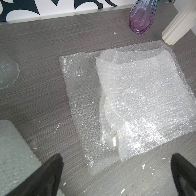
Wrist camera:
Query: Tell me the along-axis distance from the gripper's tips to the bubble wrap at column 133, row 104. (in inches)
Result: 8.8 inches
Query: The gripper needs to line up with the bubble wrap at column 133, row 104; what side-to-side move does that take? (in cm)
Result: 5.6 centimetres right
